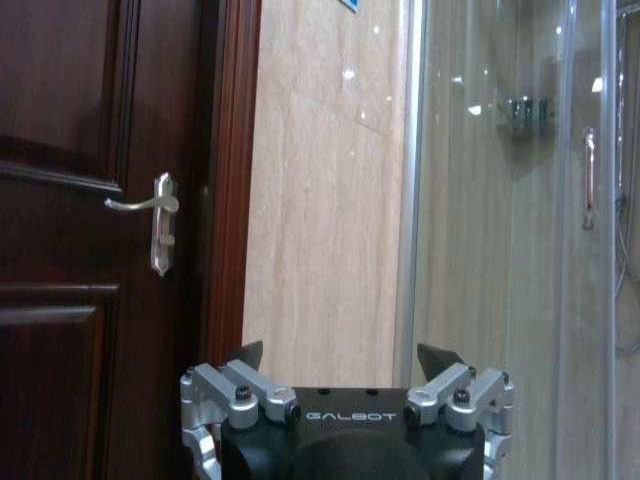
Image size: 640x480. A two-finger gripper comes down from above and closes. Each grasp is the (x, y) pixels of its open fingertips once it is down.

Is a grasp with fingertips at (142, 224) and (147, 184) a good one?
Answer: Yes

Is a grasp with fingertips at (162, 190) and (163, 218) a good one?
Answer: Yes

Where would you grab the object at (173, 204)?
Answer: [[142, 193], [143, 216]]

